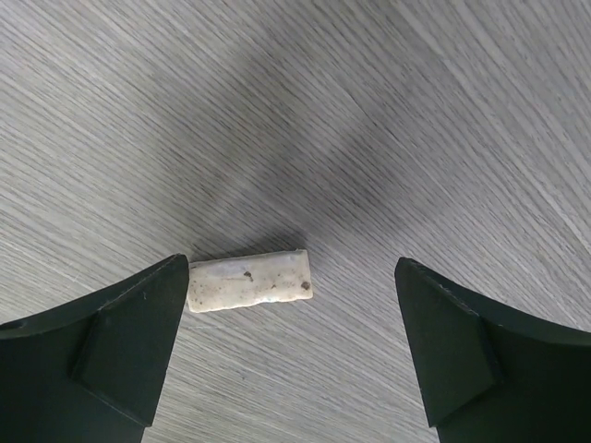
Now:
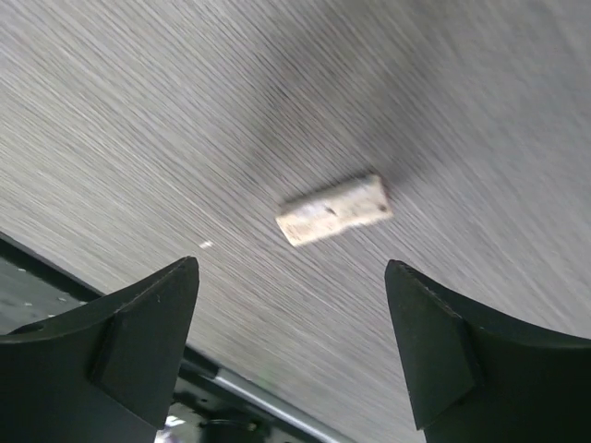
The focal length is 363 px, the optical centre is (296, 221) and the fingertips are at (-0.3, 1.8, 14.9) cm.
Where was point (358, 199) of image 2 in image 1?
[282, 268]
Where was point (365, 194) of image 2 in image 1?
[290, 263]
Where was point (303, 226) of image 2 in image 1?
[212, 288]
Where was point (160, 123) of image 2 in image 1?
[35, 202]
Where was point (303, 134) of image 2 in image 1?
[208, 197]
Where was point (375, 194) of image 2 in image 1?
[301, 266]
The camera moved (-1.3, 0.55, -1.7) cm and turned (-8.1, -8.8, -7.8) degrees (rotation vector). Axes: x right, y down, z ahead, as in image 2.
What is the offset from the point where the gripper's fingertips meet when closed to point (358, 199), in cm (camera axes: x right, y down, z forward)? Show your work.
In image 1: (282, 268)
Lens distortion: small
Corrected for the turn = (282, 268) rotated by (8.1, 8.8, 7.8) degrees = (335, 218)
Disparity in x = 335 - 358 = -23 px
Pixels from centre = 335 - 296 = 39 px
Depth = (focal length × move right - pixels from centre × move ahead) / disparity = (363 × (-1.3) - 39 × (-1.7)) / (-23) = (-471.9 - (-66.3)) / (-23) = -405.6 / (-23) = 17.6 cm
Right of the camera = (x - centre x) × depth / focal length = (358 - 296) × 17.6 / 363 = 3.0 cm
Down from the camera = (y - centre y) × depth / focal length = (199 - 221) × 17.6 / 363 = -1.1 cm
Offset = (right, down, depth) - fingertips = (3.0, -1.1, 17.6) - (-0.3, 1.8, 14.9) = (3.3, -2.9, 2.7) cm
If I closed now, would that point be between the fingertips? no
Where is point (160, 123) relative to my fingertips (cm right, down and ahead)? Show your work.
In image 1: (35, 202)
Lens distortion: small
Corrected for the turn = (35, 202) rotated by (8.1, 8.8, 7.8) degrees = (115, 124)
Disparity in x = 115 - 160 = -45 px
Pixels from centre = 115 - 296 = -181 px
Depth = (focal length × move right - pixels from centre × move ahead) / disparity = (363 × (-1.3) - (-181) × (-1.7)) / (-45) = (-471.9 - 307.7) / (-45) = -779.6 / (-45) = 17.3 cm
Right of the camera = (x - centre x) × depth / focal length = (160 - 296) × 17.3 / 363 = -6.5 cm
Down from the camera = (y - centre y) × depth / focal length = (123 - 221) × 17.3 / 363 = -4.7 cm
Offset = (right, down, depth) - fingertips = (-6.5, -4.7, 17.3) - (-0.3, 1.8, 14.9) = (-6.2, -6.5, 2.4) cm
If I closed now, would that point be between the fingertips? no
